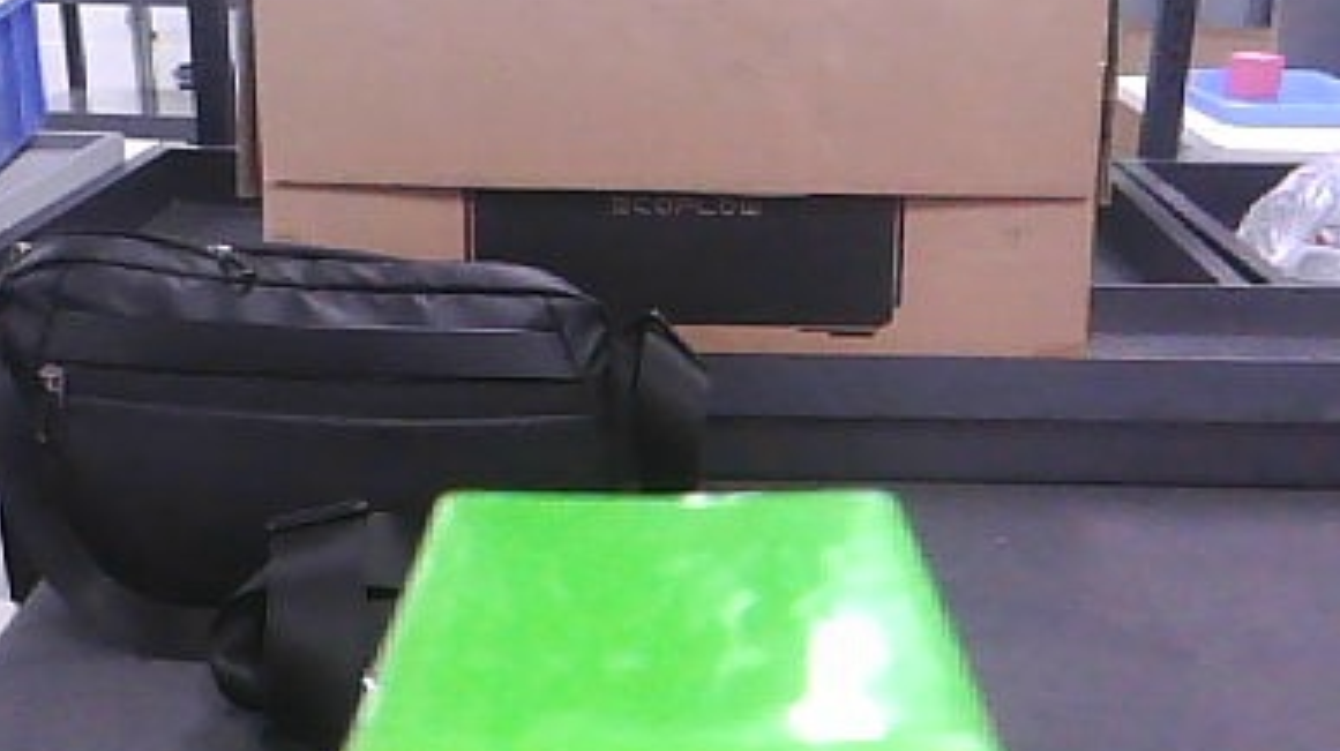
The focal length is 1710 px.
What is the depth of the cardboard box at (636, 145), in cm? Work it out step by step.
True size ≈ 44.1 cm
Edges: (261, 138), (1099, 154)
Size in pixels = sqrt((1099 - 261)^2 + (154 - 138)^2) = 838 px
Distance from the camera = focal length * true size / size in pixels = 1710 * 44.1 / 838 = 90.0 cm
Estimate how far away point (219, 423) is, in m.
0.77
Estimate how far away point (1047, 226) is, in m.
0.92
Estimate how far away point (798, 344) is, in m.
0.93
